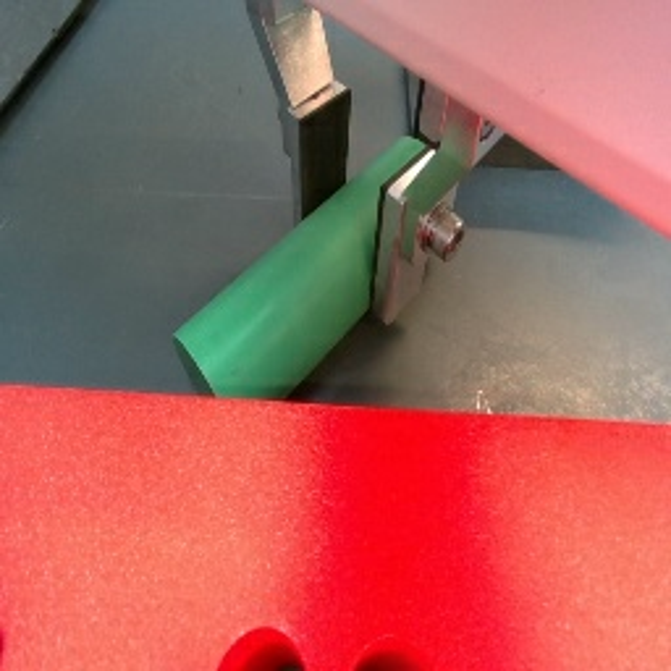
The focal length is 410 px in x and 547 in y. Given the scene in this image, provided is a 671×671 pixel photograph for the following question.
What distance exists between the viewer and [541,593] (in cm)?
6.7

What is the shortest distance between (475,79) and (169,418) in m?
0.071

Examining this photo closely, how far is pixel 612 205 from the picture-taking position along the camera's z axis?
183 millimetres

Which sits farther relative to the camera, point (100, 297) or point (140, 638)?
point (100, 297)

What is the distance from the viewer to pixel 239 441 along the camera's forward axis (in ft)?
0.260

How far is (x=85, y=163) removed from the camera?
197 millimetres

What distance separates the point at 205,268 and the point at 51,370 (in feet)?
0.202

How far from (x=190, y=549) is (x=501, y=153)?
18.5 cm

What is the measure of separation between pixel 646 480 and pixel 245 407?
7.7 cm

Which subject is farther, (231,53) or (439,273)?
(231,53)

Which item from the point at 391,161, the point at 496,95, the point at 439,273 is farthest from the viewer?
the point at 439,273

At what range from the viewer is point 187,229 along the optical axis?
177 mm

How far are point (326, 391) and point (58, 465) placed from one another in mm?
82

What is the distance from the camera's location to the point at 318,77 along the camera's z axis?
0.411 feet

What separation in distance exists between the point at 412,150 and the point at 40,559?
0.135 metres

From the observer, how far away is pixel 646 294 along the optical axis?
6.29 inches

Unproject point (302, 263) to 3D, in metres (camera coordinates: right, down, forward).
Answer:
(-0.008, -0.017, 0.125)

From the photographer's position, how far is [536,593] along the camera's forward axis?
67mm

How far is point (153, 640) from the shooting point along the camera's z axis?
0.064 m

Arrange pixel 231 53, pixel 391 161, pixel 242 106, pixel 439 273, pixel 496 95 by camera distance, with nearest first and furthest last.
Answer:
pixel 496 95 < pixel 391 161 < pixel 439 273 < pixel 242 106 < pixel 231 53

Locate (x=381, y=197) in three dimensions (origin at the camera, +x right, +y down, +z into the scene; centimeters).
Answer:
(1.5, -3.0, 11.8)

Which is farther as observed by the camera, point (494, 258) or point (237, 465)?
point (494, 258)

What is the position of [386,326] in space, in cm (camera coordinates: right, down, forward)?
(2.2, -0.3, 15.4)
